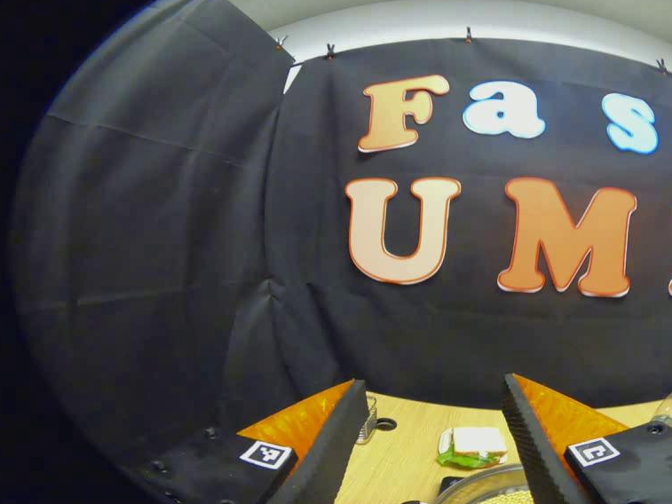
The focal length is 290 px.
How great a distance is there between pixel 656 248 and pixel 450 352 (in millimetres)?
675

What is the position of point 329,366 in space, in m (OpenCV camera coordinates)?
(-0.045, 0.439, 0.911)

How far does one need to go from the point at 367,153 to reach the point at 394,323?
59.0 cm

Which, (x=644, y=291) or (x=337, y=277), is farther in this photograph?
(x=337, y=277)

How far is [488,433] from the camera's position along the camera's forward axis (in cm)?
40.6

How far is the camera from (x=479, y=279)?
642 mm

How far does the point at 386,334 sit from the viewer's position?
785 mm

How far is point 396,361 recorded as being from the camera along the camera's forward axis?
0.771 m

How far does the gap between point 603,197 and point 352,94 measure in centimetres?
90.8

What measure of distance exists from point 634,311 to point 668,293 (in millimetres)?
135

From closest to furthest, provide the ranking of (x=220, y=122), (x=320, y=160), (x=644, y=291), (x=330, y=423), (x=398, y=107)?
(x=330, y=423), (x=644, y=291), (x=220, y=122), (x=398, y=107), (x=320, y=160)

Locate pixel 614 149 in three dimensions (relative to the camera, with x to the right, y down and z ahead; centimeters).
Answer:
(71.1, -33.7, 43.3)

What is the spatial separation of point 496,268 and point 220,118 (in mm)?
900

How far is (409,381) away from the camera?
74.8cm

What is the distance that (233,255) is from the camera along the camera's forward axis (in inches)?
30.89

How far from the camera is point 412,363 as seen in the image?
74.3cm

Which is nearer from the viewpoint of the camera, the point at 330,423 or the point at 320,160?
the point at 330,423

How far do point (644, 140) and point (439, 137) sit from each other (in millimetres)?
641

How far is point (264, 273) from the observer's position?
2.949 ft

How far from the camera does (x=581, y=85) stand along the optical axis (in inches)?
18.66

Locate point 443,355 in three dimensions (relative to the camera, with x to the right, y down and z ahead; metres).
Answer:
(0.278, 0.327, 0.691)

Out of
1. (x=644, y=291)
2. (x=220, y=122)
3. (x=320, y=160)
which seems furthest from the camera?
(x=320, y=160)

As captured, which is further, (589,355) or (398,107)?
(398,107)
